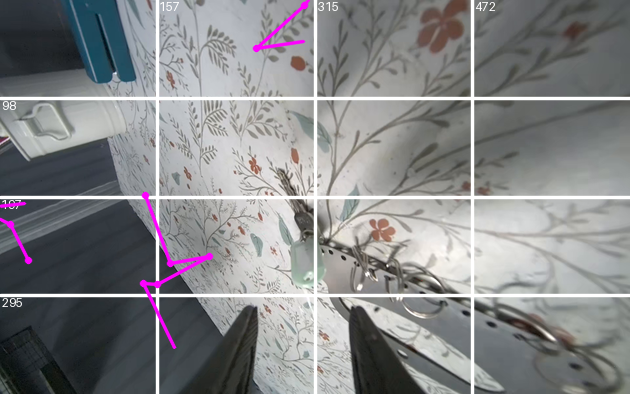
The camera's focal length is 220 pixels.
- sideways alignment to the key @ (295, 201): Left by 0.4 centimetres.
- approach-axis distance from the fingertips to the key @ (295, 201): 8.3 centimetres.
